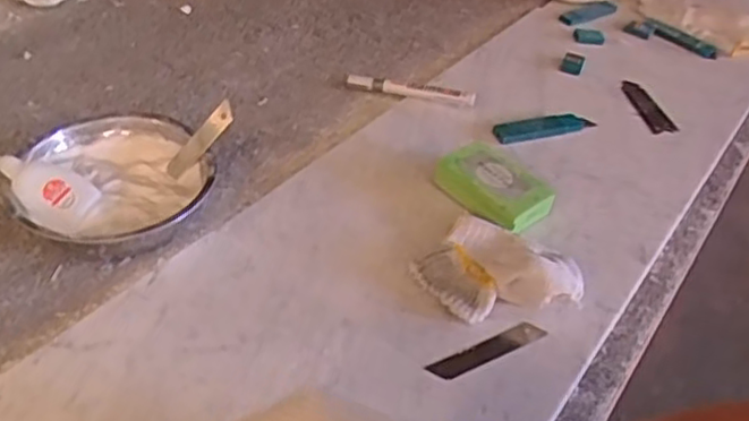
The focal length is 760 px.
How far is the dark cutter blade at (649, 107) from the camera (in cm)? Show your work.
Edge pixels: (624, 80), (670, 132)
Physical size ≈ 8.0 cm
Size in the image = √((670 − 624)² + (132 − 80)²) = 69 px
Distance from the camera = focal length × physical size / size in the image = 760 × 8.0 / 69 = 88.1 cm
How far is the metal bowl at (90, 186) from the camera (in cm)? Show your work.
Edge pixels: (11, 205), (210, 157)
Physical size ≈ 17.1 cm
Size in the image = √((210 − 11)² + (205 − 157)²) = 205 px
Distance from the camera = focal length × physical size / size in the image = 760 × 17.1 / 205 = 63.4 cm
